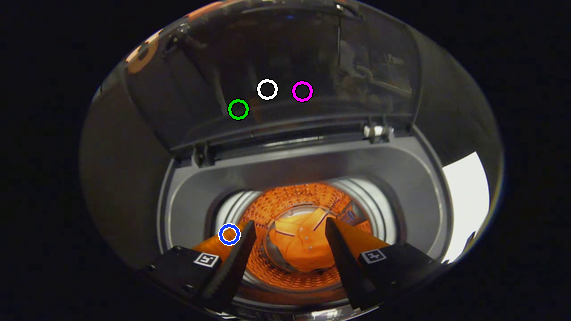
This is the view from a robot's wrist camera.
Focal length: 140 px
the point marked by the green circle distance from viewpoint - 16.2 cm.
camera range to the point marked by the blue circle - 10.8 cm.
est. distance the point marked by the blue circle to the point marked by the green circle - 16.3 cm.
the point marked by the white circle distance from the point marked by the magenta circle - 4.1 cm.
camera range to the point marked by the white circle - 14.5 cm.
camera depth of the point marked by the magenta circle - 14.8 cm.
